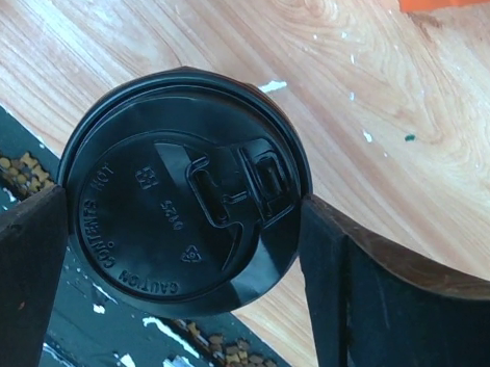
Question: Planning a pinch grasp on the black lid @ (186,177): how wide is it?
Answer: 7.8 centimetres.

